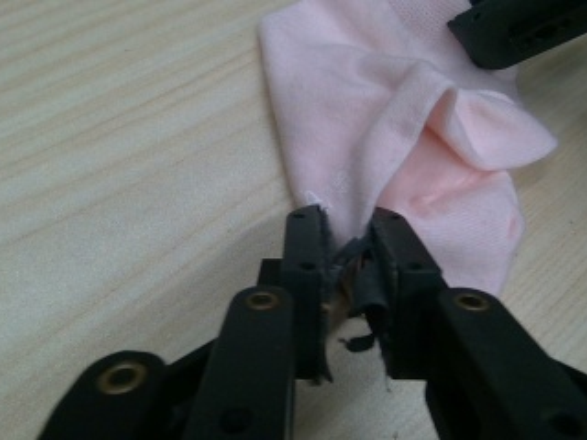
Q1. What's the distance from my viewpoint to the sock located at <378, 118>? I need it in meters. Answer "missing" if you can't see it.
A1. 0.098

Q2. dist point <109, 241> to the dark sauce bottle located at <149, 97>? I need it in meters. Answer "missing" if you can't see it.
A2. missing

Q3. What depth does the camera see point <384, 160> at? I need it in meters.
A3. 0.086

